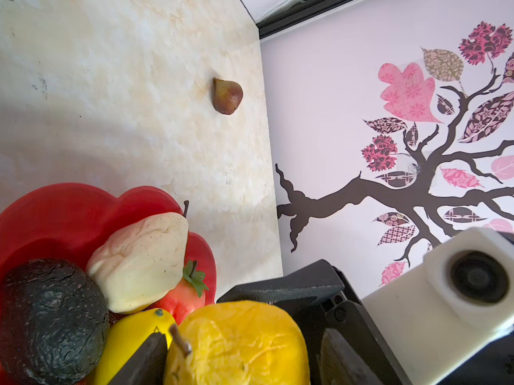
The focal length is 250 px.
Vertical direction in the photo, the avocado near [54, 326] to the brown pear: up.
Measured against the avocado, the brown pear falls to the right in the image.
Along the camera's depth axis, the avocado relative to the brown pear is closer.
